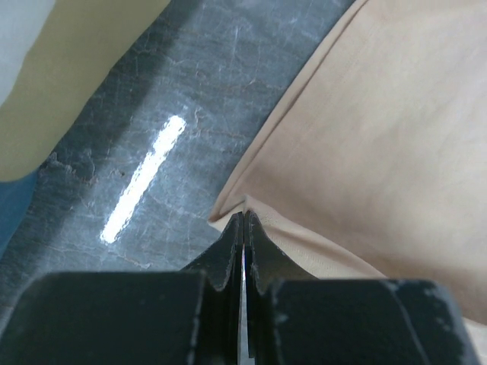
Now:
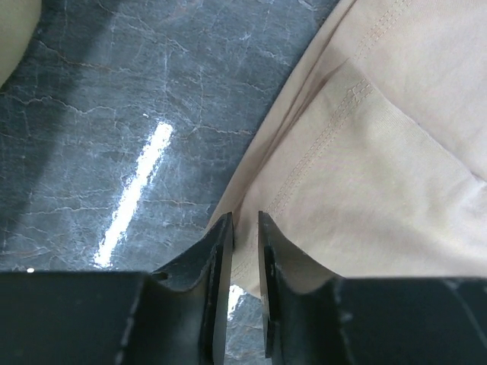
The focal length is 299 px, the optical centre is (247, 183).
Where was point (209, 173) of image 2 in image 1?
[257, 116]
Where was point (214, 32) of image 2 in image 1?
[272, 15]
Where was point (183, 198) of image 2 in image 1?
[237, 132]
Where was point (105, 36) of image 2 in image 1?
[198, 11]
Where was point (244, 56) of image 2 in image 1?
[291, 34]
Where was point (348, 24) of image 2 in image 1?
[365, 18]
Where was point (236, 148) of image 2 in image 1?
[278, 99]
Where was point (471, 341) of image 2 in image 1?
on the gripper
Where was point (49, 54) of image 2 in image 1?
[159, 20]
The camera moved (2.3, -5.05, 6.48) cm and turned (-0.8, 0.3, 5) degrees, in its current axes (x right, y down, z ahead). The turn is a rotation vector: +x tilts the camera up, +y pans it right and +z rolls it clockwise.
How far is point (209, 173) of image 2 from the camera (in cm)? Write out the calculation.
Same point in image 1: (257, 116)
Lens distortion: small
Corrected for the turn = (257, 116) rotated by (0.8, -0.3, -5) degrees = (249, 111)
Disparity in y = 111 - 173 = -62 px
Pixels from centre = 111 - 183 = -72 px
Depth = (focal length * move down - pixels from centre * move ahead) / disparity = (299 * (-5.05) - (-72) * 6.48) / (-62) = (-1509.95 - (-466.56)) / (-62) = -1043.39 / (-62) = 16.8 cm
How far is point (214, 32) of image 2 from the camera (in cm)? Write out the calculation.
Same point in image 1: (272, 15)
Lens distortion: small
Corrected for the turn = (272, 15) rotated by (0.8, -0.3, -5) degrees = (256, 8)
Disparity in x = 256 - 214 = 42 px
Pixels from centre = 256 - 247 = 9 px
Depth = (focal length * move right - pixels from centre * move ahead) / disparity = (299 * 2.3 - 9 * 6.48) / 42 = (687.7 - 58.32) / 42 = 629.38 / 42 = 15.0 cm
